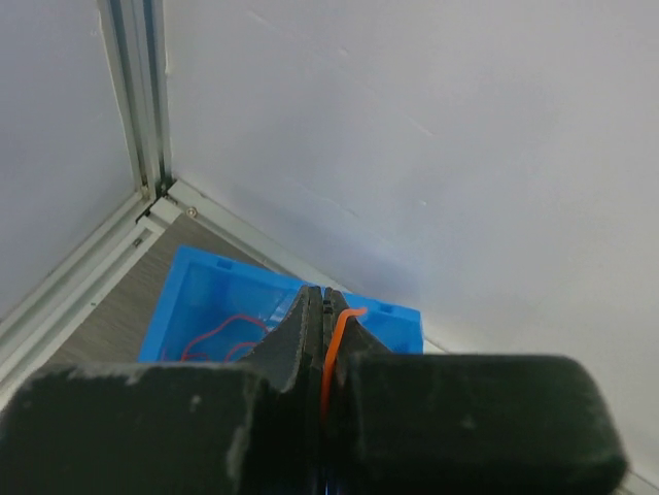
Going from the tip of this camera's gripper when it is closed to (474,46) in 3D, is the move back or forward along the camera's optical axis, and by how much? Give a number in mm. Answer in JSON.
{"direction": "forward", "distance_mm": 61}

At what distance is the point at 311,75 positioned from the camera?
273 mm

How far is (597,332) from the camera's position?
331mm

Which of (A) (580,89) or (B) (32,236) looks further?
(B) (32,236)

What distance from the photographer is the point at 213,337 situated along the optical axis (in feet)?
1.262

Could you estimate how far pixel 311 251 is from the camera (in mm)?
452

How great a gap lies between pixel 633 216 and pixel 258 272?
9.91 inches

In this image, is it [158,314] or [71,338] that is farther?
[71,338]

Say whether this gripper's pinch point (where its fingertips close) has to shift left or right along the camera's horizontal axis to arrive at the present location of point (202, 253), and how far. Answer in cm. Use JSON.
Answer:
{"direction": "left", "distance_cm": 9.4}

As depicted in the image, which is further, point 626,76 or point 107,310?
point 107,310

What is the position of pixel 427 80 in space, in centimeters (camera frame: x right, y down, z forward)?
(5.7, -9.9, 23.7)

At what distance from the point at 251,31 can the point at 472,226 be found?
20.9cm

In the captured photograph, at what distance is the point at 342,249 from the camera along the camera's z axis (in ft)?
1.377

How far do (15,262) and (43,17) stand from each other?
207 millimetres

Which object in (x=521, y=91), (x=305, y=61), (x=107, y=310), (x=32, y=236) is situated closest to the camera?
(x=521, y=91)

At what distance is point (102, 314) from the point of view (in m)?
0.370

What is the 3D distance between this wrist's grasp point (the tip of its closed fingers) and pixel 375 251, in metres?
0.251

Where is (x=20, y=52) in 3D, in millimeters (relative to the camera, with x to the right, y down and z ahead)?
(-181, -115, 234)

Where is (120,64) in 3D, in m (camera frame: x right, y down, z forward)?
(-0.161, -0.142, 0.307)

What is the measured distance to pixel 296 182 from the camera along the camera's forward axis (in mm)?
370

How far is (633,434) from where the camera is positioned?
0.424m

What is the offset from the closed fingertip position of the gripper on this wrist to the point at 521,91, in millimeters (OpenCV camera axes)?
(106, -103, 67)

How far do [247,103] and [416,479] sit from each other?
33.0 cm

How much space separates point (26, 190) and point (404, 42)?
29.1 centimetres

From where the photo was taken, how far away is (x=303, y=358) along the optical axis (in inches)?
3.31

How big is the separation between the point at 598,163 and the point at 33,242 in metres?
0.428

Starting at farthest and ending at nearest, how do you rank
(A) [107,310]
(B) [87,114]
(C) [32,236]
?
(A) [107,310], (C) [32,236], (B) [87,114]
